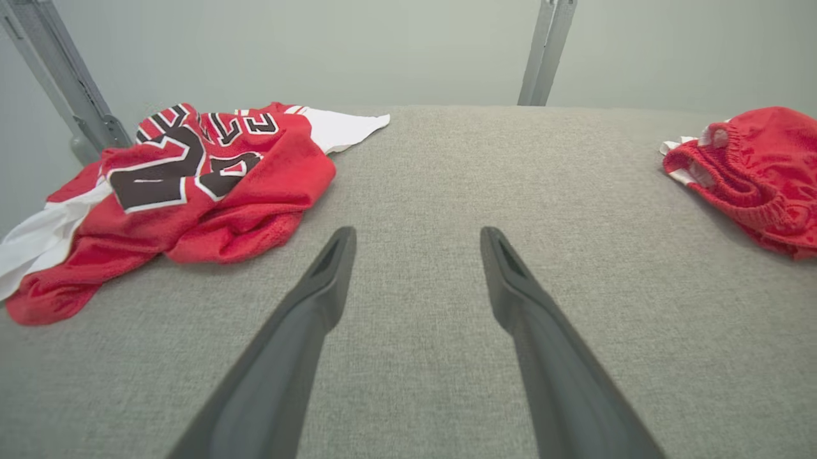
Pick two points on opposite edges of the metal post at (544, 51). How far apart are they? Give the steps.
Actual size: about 7.3 cm
Opposite edges: (530, 48), (561, 56)
Size in the image = sqrt((561 - 530)^2 + (56 - 48)^2) = 32 px
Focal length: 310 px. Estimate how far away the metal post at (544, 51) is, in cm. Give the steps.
Distance from the camera = focal length * actual size / size in the image = 310 * 7.3 / 32 = 70.7 cm
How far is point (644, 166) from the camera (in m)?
0.31
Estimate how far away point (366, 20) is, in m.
0.62
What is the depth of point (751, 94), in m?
0.75
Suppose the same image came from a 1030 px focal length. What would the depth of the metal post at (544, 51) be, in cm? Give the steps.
Distance from the camera = focal length * actual size / size in the image = 1030 * 7.3 / 32 = 235.0 cm
